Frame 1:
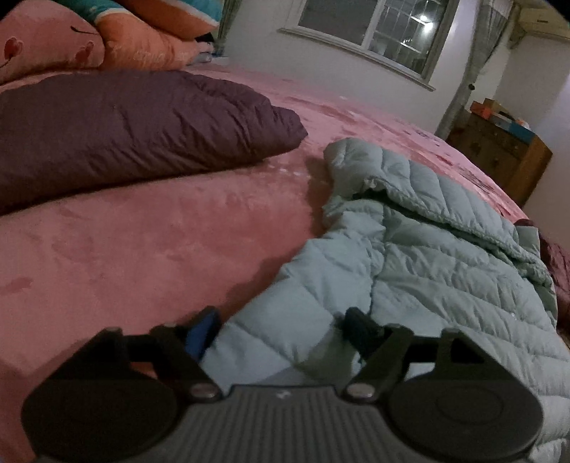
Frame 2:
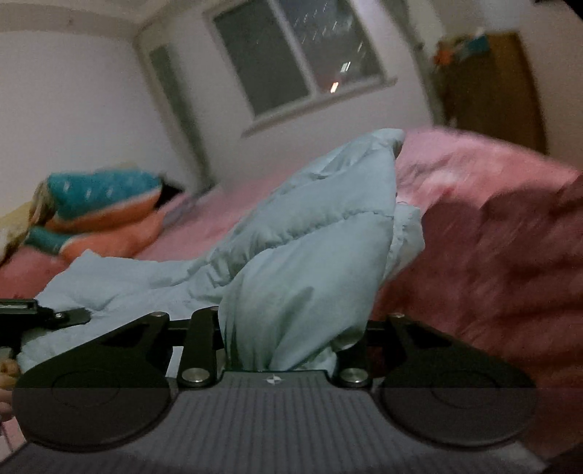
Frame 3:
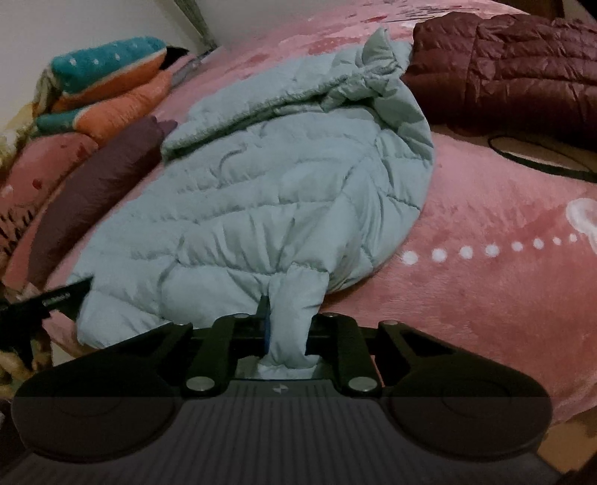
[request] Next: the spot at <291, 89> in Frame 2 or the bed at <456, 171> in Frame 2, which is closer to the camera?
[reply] Comparing the spot at <291, 89> in Frame 2 with the bed at <456, 171> in Frame 2, the nearer to the camera is the bed at <456, 171> in Frame 2.
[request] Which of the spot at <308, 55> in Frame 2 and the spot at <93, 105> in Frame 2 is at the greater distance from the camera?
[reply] Measured from the camera, the farther of the spot at <308, 55> in Frame 2 and the spot at <93, 105> in Frame 2 is the spot at <308, 55> in Frame 2.
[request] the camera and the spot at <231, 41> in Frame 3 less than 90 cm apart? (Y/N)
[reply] N
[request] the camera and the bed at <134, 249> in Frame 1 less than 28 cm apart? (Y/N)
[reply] Y
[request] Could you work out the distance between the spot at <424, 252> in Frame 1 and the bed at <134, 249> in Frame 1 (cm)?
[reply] Between the spot at <424, 252> in Frame 1 and the bed at <134, 249> in Frame 1, the distance is 24.4 cm.
